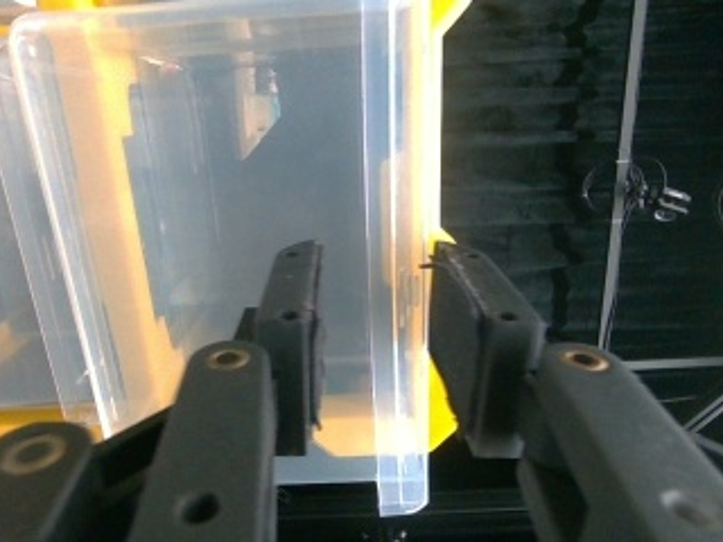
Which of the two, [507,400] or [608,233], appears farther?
[608,233]

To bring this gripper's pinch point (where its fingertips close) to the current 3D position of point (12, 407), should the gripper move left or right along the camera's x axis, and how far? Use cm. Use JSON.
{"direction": "left", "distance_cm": 12.5}

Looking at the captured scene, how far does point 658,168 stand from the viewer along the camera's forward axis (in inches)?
71.71

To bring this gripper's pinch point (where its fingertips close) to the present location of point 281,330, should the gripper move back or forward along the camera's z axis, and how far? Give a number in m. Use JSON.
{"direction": "back", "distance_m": 0.032}

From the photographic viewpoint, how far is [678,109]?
72.08 inches

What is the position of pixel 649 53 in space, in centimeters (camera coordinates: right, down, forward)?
(102.9, -78.2, 179.8)

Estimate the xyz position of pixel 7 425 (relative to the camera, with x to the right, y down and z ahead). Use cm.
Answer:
(-12.0, 5.2, 16.0)

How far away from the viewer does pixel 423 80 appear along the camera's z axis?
0.111 metres

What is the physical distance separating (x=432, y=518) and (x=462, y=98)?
1380 mm

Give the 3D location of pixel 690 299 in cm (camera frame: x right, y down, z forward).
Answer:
(129.9, 11.2, 199.9)

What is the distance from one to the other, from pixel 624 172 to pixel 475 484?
1.272 m

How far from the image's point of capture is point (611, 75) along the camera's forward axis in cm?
180.4

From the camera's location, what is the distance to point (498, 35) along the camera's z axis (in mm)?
1772

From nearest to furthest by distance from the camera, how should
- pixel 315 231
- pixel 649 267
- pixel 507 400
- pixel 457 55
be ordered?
pixel 507 400
pixel 315 231
pixel 457 55
pixel 649 267

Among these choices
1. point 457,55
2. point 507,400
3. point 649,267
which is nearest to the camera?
point 507,400

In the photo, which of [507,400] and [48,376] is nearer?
[507,400]

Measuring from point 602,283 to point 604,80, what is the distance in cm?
75.4

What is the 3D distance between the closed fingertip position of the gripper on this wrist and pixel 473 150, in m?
1.816

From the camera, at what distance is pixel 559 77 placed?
1801 mm

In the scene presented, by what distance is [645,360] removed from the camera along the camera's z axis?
2049 millimetres

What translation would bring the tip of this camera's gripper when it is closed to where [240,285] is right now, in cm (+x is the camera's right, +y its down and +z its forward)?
(-4.3, -0.2, 4.5)

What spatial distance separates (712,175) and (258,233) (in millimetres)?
2183

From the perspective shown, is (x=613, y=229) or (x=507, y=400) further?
(x=613, y=229)

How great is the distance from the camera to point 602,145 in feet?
6.051

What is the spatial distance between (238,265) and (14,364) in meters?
0.086

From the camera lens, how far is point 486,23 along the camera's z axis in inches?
69.33

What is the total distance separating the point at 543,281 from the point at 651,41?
93.3cm
